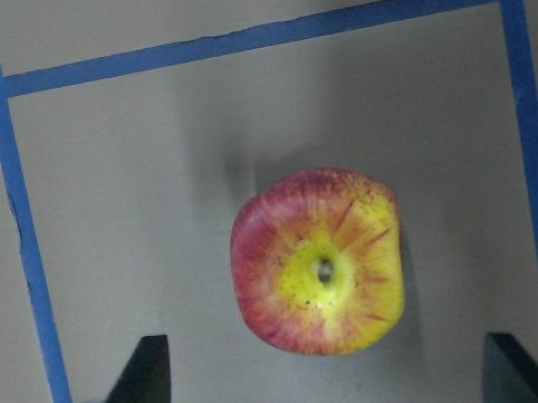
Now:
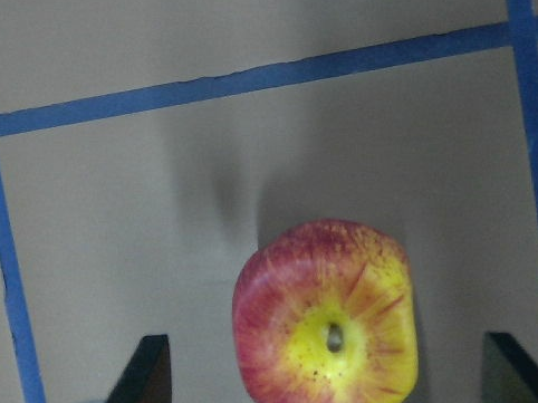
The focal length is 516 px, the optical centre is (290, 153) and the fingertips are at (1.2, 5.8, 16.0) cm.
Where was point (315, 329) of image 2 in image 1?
[307, 263]
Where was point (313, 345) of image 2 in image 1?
[305, 277]
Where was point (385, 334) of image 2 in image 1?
[372, 264]
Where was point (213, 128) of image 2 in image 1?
[214, 85]
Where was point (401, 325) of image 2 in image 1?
[386, 256]
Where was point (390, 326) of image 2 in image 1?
[376, 257]
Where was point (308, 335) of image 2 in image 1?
[301, 268]
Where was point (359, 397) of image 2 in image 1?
[348, 324]
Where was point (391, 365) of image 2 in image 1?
[377, 293]
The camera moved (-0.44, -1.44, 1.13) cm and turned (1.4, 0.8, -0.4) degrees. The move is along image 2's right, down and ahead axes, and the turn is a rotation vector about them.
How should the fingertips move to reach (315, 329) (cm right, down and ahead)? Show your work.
Same point in image 1: (307, 263)
Lens distortion: small
Corrected for the turn = (307, 263) rotated by (-1.4, -0.8, 0.4) degrees = (299, 276)
Disparity in y = 276 - 329 = -53 px
Pixels from centre = 276 - 153 = 123 px
Depth = (focal length * move down - pixels from centre * move ahead) / disparity = (516 * (-1.44) - 123 * 1.13) / (-53) = (-743.04 - 138.99) / (-53) = -882.03 / (-53) = 16.6 cm
Right of the camera = (x - centre x) * depth / focal length = (315 - 290) * 16.6 / 516 = 0.8 cm
Down from the camera = (y - centre y) * depth / focal length = (329 - 153) * 16.6 / 516 = 5.7 cm
From the fingertips = (right, down, depth) - fingertips = (0.8, 5.7, 16.6) - (1.2, 5.8, 16.0) = (-0.4, -0.1, 0.6) cm
Is that point where the fingertips would close? maybe
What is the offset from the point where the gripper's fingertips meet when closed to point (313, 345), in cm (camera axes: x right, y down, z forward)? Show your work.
Same point in image 1: (305, 277)
Lens distortion: small
Corrected for the turn = (305, 277) rotated by (-1.4, -0.8, 0.4) degrees = (297, 290)
Disparity in y = 290 - 345 = -55 px
Pixels from centre = 290 - 153 = 137 px
Depth = (focal length * move down - pixels from centre * move ahead) / disparity = (516 * (-1.44) - 137 * 1.13) / (-55) = (-743.04 - 154.81) / (-55) = -897.85 / (-55) = 16.3 cm
Right of the camera = (x - centre x) * depth / focal length = (313 - 290) * 16.3 / 516 = 0.7 cm
Down from the camera = (y - centre y) * depth / focal length = (345 - 153) * 16.3 / 516 = 6.1 cm
From the fingertips = (right, down, depth) - fingertips = (0.7, 6.1, 16.3) - (1.2, 5.8, 16.0) = (-0.5, 0.3, 0.3) cm
Is that point where the fingertips would close? yes
